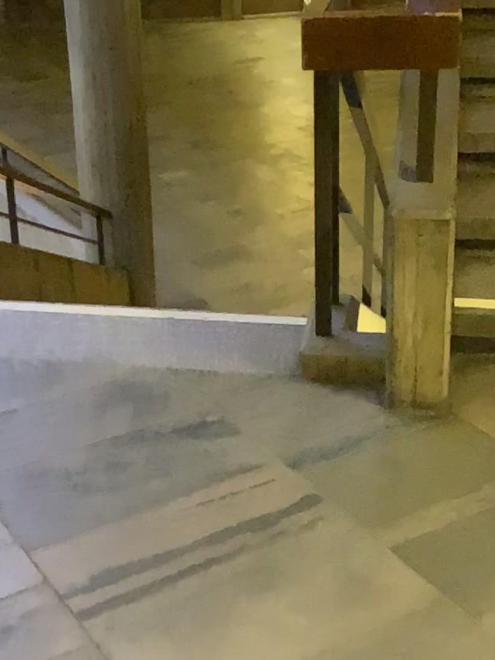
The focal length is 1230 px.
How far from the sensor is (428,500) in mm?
2538

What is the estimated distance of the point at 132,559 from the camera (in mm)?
2380

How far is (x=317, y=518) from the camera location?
2496mm

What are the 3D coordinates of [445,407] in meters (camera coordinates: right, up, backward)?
(0.46, -0.18, -2.87)

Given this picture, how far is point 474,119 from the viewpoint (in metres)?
3.70

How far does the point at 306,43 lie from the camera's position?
2.63 m

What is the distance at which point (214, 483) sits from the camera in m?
2.61

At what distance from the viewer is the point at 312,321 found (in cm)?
311

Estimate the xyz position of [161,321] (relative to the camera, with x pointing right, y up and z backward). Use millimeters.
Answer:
(-233, 24, -3339)

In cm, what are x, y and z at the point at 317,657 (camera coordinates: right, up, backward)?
(12, -55, -212)

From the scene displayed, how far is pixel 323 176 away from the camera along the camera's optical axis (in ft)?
9.61

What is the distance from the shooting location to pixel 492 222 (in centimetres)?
338
